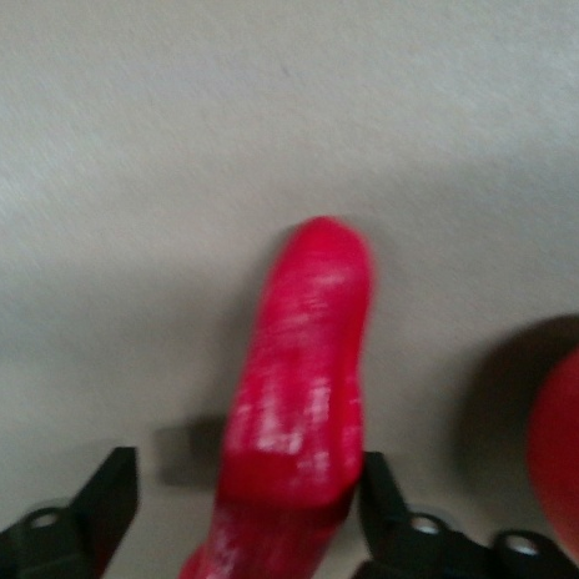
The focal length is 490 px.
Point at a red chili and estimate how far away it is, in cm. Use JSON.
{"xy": [292, 449], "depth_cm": 11.9}
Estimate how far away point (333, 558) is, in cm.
16.6
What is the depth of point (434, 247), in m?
0.144
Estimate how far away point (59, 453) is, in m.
0.159
